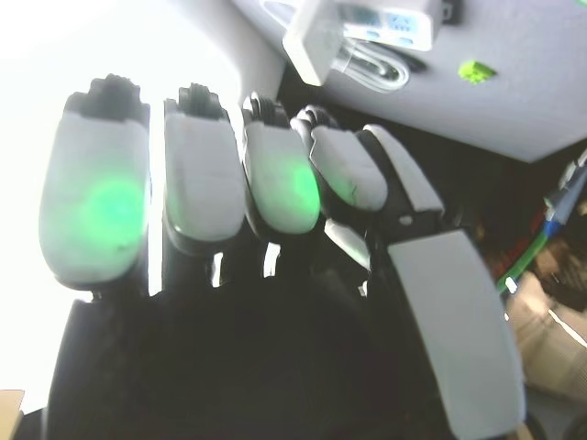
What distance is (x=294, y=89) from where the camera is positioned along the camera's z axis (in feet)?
2.584

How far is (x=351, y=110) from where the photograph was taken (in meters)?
0.880

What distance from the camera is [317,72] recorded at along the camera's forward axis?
353mm

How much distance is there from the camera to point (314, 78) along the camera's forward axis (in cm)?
36.2

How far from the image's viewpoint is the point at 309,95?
836 millimetres

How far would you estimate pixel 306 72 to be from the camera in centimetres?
35.7
